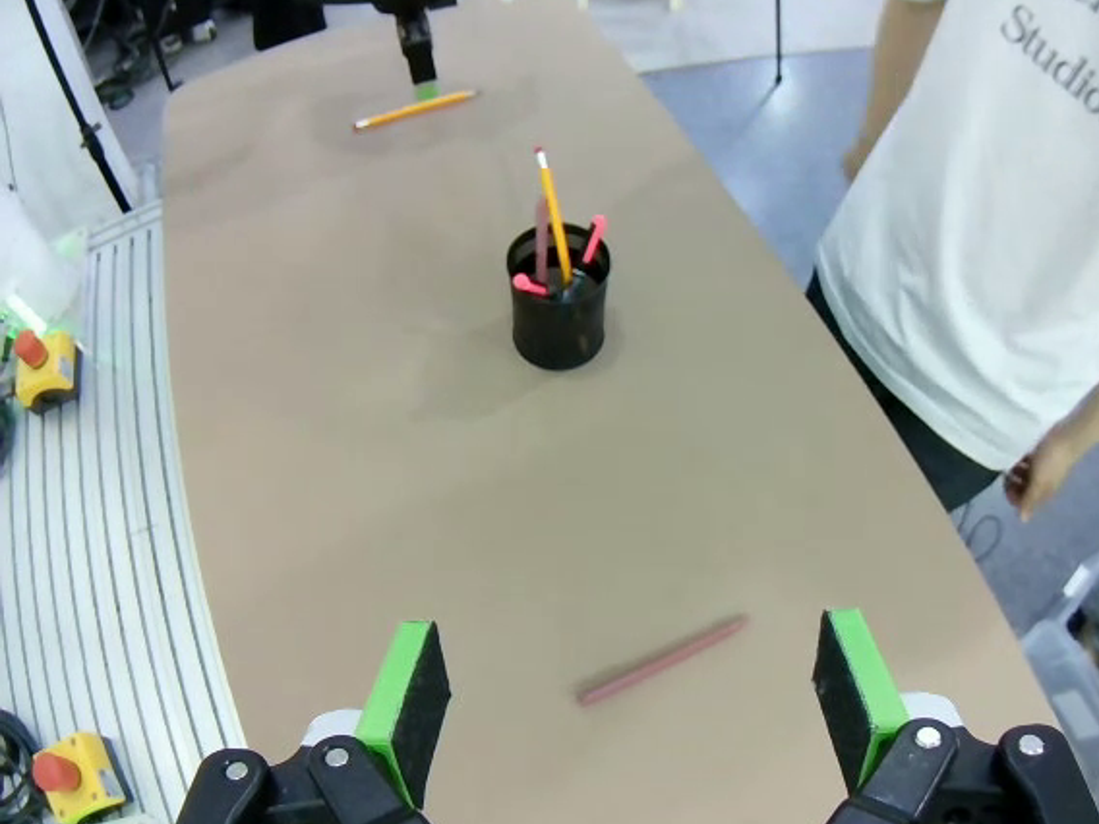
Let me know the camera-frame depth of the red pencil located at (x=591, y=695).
48.0cm
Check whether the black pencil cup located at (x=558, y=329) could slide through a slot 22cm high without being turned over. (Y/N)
Y
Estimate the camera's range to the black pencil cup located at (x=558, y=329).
55.9cm
